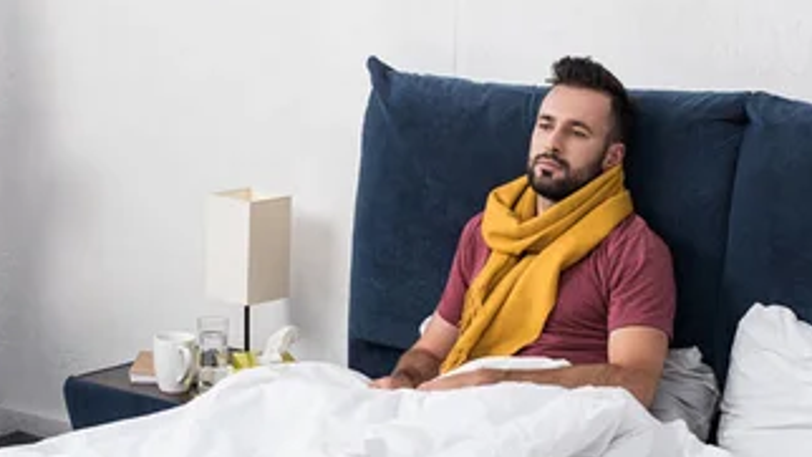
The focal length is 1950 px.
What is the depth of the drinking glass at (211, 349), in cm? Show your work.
Opposite edges: (210, 316), (209, 388)
True size ≈ 15.8 cm
Size in pixels = √((210 − 209)² + (388 − 316)²) = 72 px
Depth = focal length × true size ÷ size in pixels = 1950 × 15.8 ÷ 72 = 427.9 cm
